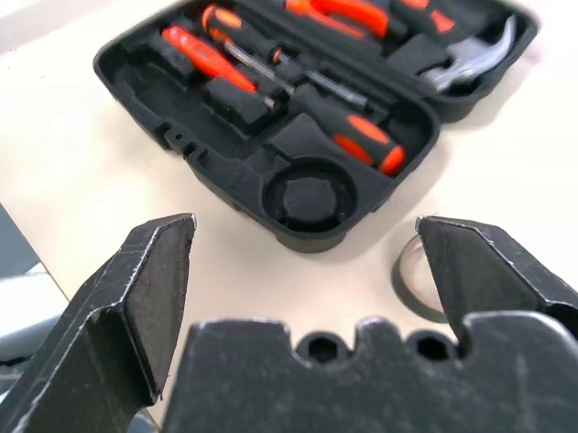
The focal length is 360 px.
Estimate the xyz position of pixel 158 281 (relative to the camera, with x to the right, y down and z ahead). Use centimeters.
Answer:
(-2.6, 1.3, 7.2)

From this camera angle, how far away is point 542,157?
0.245m

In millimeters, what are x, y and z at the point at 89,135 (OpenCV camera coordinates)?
(-150, -61, 271)

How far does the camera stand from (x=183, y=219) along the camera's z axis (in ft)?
0.308

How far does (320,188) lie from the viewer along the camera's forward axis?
0.229m

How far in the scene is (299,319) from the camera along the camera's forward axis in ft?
0.658

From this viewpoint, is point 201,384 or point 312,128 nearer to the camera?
point 201,384

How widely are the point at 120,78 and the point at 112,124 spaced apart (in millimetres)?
40

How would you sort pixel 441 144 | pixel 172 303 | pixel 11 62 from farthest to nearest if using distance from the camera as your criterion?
pixel 11 62 > pixel 441 144 > pixel 172 303

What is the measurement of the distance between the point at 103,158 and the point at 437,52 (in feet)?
0.867

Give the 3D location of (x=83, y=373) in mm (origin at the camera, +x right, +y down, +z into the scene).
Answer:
(-31, 24, 54)

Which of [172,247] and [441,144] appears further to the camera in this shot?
[441,144]

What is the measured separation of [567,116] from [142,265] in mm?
309

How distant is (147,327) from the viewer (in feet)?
0.213

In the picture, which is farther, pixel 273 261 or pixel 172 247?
pixel 273 261

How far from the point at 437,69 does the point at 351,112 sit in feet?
0.271

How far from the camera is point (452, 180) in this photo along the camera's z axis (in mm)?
239

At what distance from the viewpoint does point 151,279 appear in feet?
0.225

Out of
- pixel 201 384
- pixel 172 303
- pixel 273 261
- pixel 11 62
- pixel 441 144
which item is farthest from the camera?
pixel 11 62

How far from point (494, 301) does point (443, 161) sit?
0.196 metres

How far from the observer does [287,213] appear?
0.220 metres

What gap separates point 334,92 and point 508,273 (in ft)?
0.745

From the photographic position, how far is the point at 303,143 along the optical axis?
0.793ft
